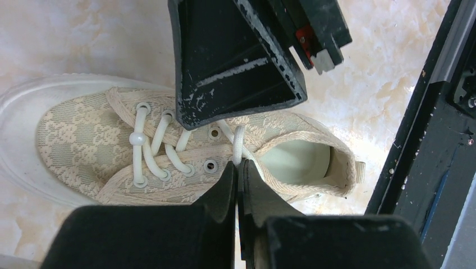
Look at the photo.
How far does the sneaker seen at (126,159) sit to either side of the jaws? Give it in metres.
Maybe 0.077m left.
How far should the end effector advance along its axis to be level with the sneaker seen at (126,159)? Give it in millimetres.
Something like 10mm.
